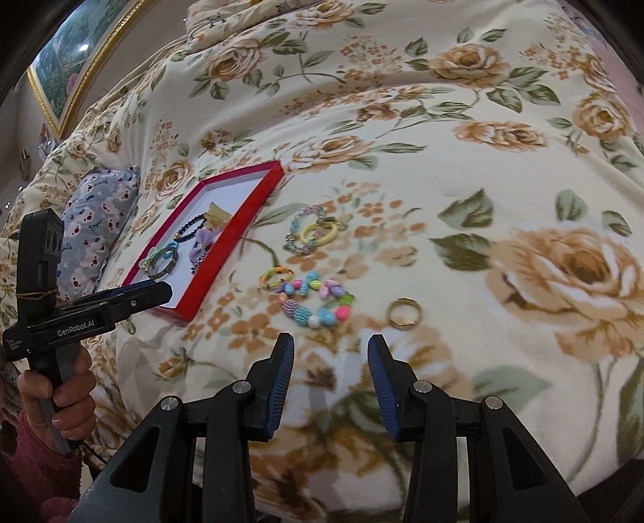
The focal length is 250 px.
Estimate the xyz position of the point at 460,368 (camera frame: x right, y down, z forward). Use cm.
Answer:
(7.8, 5.4, 12.3)

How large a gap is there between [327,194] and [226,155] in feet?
1.438

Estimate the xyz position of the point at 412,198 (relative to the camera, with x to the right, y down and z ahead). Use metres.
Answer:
(0.087, -0.078, 0.234)

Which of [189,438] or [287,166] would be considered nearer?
[189,438]

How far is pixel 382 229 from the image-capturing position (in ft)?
0.732

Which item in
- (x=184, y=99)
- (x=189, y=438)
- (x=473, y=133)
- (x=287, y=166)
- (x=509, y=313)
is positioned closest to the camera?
(x=189, y=438)

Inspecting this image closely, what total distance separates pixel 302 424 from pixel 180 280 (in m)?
0.268

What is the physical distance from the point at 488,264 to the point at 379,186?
0.156 metres

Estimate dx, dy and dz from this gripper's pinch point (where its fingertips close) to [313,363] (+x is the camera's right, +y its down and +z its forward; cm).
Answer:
(-1.0, 2.2, 2.7)

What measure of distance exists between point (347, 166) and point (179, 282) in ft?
0.919

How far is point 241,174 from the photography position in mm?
419

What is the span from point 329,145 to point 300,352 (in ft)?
1.125

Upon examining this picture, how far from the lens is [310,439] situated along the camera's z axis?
0.418 ft

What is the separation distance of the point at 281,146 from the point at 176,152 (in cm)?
40.1

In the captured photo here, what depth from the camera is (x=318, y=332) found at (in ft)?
0.571

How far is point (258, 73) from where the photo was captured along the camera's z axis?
1.484ft

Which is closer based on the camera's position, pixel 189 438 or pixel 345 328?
pixel 189 438

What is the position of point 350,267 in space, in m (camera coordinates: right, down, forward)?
(0.020, -0.007, 0.208)

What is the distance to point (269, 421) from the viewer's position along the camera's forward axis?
68mm

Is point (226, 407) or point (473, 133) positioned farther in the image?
point (473, 133)

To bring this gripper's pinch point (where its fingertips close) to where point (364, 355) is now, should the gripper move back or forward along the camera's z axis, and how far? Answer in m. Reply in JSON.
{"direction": "forward", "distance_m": 0.020}

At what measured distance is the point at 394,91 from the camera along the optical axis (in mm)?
419

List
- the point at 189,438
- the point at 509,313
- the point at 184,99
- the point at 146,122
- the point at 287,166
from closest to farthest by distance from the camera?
the point at 189,438 < the point at 509,313 < the point at 287,166 < the point at 184,99 < the point at 146,122

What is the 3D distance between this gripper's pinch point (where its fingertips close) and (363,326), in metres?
0.043

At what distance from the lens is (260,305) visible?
8.26 inches

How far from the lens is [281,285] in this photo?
0.213 m

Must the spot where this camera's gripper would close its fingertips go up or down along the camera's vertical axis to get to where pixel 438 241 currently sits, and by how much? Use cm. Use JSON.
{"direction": "up", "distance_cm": 6.5}
